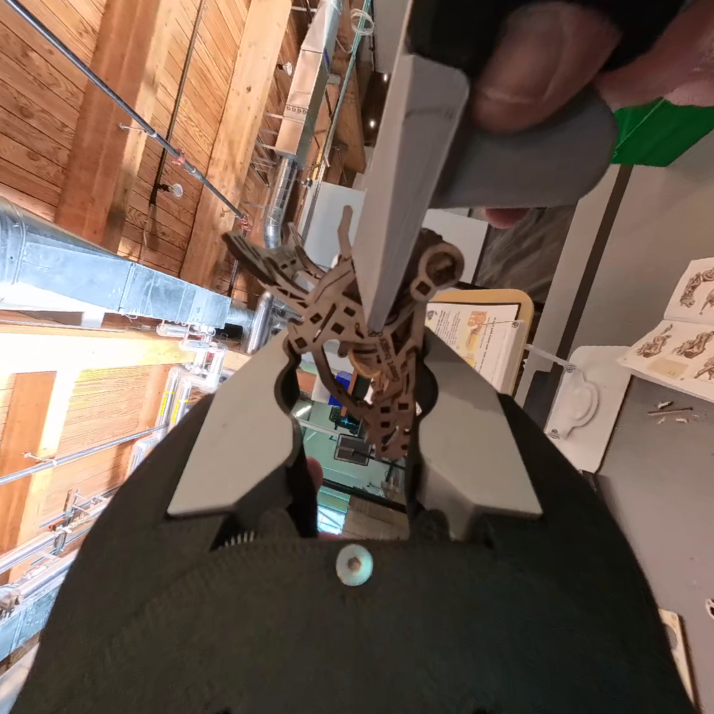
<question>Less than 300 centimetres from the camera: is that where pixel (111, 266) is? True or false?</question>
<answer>true</answer>
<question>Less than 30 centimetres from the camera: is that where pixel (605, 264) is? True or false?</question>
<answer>false</answer>
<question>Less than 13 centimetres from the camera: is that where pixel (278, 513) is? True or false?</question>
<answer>true</answer>
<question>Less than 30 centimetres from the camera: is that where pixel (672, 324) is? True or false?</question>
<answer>false</answer>
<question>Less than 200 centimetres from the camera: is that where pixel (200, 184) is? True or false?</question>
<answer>false</answer>
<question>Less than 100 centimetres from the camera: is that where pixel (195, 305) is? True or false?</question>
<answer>false</answer>
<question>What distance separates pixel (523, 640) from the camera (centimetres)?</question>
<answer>4.1 centimetres from the camera.</answer>
